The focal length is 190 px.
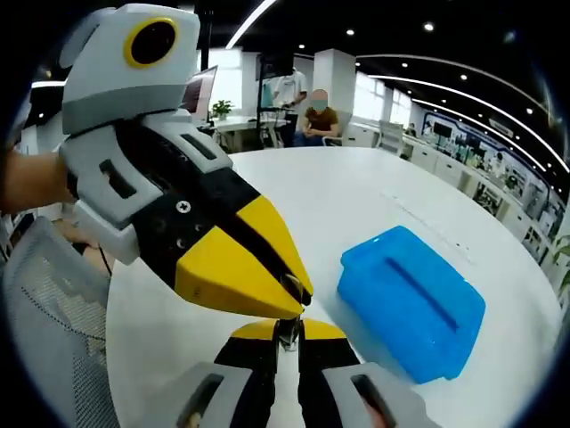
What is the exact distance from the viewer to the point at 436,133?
10.273 feet

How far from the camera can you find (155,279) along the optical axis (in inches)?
7.57

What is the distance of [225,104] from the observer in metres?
2.63

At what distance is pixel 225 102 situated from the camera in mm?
2656

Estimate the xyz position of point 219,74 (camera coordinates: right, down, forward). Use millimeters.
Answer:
(-1540, -3438, 3025)

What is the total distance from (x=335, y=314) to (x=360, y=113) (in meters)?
5.51

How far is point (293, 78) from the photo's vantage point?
1784mm

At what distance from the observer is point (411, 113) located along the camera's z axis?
429.7cm

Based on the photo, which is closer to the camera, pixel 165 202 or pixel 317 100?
pixel 165 202

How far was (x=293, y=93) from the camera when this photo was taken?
1905 millimetres

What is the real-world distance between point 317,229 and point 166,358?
0.27 meters

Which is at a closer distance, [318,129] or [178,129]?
[178,129]

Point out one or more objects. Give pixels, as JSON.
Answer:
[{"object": "tweezers", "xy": [287, 337]}]

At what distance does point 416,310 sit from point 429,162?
2518mm

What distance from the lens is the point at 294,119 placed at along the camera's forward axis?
210.7cm

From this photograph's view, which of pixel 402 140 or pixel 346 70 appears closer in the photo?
pixel 402 140

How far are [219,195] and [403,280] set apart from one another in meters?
0.24

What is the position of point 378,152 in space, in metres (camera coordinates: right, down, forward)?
(0.462, -0.374, 0.830)
